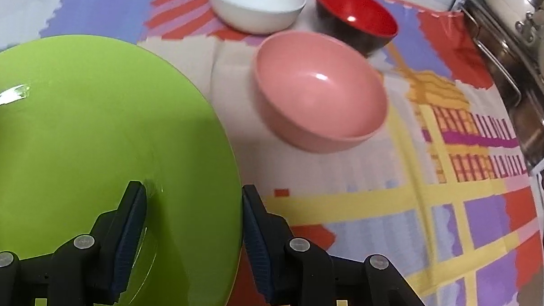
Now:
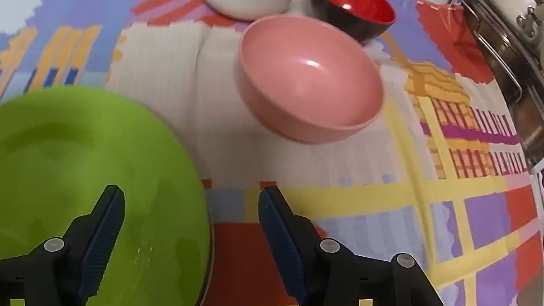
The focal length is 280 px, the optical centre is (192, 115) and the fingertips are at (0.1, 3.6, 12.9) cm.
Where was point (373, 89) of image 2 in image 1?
[377, 100]
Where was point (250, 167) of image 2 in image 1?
[264, 176]
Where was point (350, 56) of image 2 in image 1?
[355, 69]
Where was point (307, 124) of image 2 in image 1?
[317, 135]
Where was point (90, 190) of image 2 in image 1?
[107, 195]
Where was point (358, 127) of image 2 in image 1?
[364, 138]
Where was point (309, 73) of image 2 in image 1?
[317, 86]
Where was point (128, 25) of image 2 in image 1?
[143, 38]
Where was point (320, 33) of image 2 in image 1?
[327, 48]
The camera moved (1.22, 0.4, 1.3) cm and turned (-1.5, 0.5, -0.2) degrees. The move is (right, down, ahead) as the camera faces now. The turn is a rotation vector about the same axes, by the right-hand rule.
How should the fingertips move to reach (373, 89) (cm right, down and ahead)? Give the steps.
Match in image 1: (377, 100)
Lens distortion: too large to triangulate
Depth by eye ≈ 20.1 cm
Right of the camera ≈ 15.5 cm
Down from the camera ≈ -2.2 cm
From the fingertips = (right, down, depth) − fingertips = (15.5, -2.2, 20.1) − (0.1, 3.6, 12.9) = (15.4, -5.8, 7.2) cm
Is that point where the fingertips would close? no
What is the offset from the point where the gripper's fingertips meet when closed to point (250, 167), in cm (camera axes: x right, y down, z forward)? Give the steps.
Match in image 1: (264, 176)
Lens distortion: too large to triangulate
Depth by eye ≈ 20.5 cm
Right of the camera ≈ 4.4 cm
Down from the camera ≈ 3.9 cm
From the fingertips = (right, down, depth) − fingertips = (4.4, 3.9, 20.5) − (0.1, 3.6, 12.9) = (4.3, 0.3, 7.6) cm
Is that point where the fingertips would close? no
